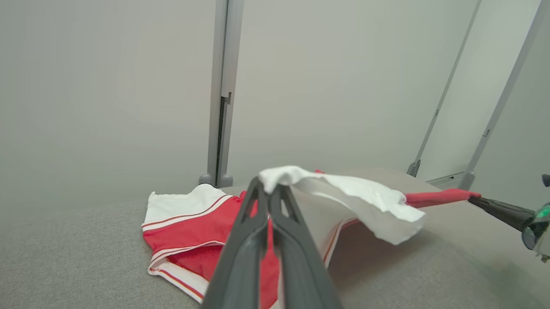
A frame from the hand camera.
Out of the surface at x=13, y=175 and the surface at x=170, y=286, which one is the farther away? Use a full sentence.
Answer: For the surface at x=13, y=175 versus the surface at x=170, y=286, the deeper object is the surface at x=13, y=175.
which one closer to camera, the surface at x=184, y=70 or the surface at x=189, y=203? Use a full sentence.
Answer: Of the two, the surface at x=184, y=70 and the surface at x=189, y=203, the one nearest the camera is the surface at x=189, y=203.
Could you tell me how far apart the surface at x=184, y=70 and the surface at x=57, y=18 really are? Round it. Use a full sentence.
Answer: Taking depth into account, the surface at x=184, y=70 and the surface at x=57, y=18 are 26 centimetres apart.
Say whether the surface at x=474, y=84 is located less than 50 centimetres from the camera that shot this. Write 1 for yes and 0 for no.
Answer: 0
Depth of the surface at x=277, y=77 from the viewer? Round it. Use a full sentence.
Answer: The camera sees the surface at x=277, y=77 at a depth of 77 centimetres.
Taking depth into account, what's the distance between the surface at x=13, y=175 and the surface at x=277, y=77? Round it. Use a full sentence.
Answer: The direct distance between the surface at x=13, y=175 and the surface at x=277, y=77 works out to 70 centimetres.
